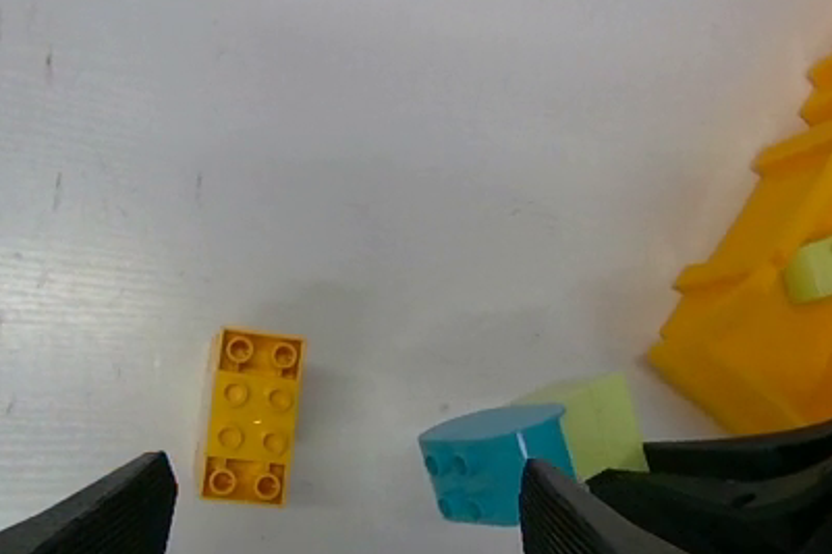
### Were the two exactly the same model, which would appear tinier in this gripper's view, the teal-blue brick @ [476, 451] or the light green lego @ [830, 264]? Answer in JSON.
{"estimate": "the light green lego"}

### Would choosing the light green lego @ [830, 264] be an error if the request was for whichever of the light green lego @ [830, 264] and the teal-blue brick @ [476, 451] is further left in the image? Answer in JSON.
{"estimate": "yes"}

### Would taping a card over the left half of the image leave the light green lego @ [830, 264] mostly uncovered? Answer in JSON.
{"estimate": "yes"}

